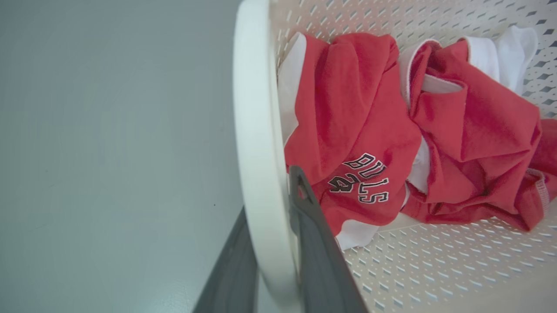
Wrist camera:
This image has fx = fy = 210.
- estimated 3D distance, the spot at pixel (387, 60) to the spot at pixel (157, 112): 19.7 centimeters
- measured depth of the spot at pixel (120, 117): 18.8 centimeters
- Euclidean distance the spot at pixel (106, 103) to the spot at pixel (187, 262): 16.5 centimeters
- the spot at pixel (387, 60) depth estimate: 15.4 centimeters
